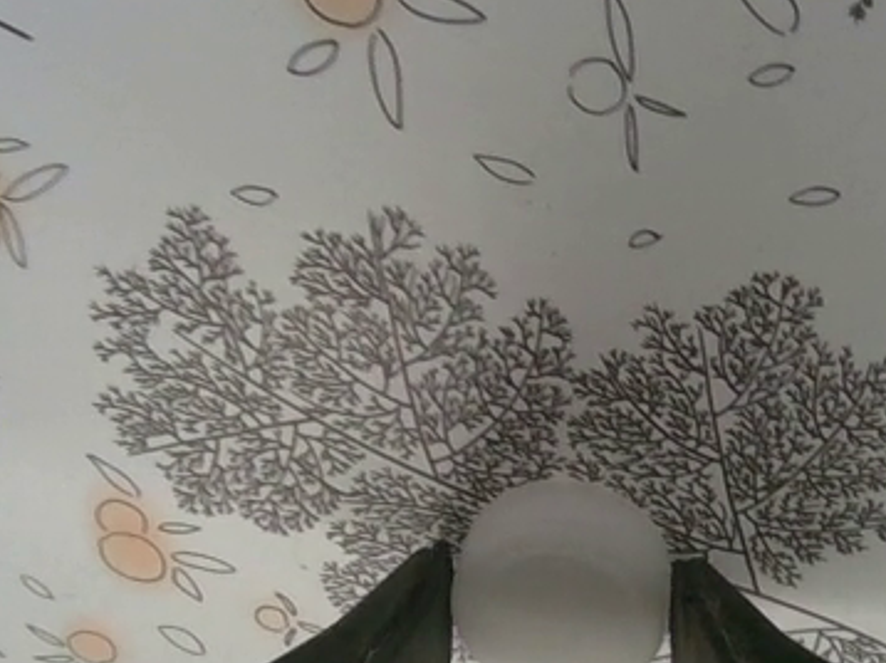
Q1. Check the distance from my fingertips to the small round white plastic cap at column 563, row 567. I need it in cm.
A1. 1.3

